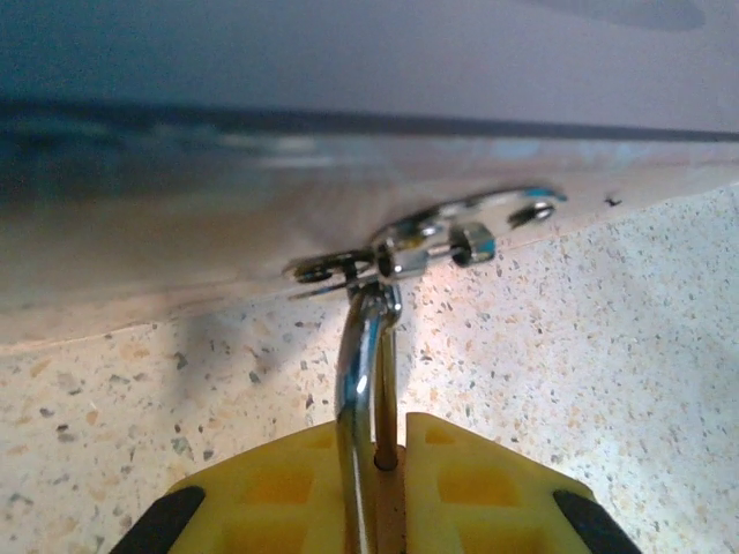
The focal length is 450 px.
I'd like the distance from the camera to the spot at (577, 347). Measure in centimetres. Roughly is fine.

Roughly 17 centimetres.

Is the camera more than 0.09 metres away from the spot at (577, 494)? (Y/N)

N

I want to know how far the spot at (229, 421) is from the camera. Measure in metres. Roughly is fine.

Depth: 0.10 metres.

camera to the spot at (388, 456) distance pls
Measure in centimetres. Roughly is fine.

Estimated at 8 centimetres.

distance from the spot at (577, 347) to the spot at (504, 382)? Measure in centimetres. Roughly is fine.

~4 centimetres

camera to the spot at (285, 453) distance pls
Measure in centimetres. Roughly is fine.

7 centimetres from the camera.

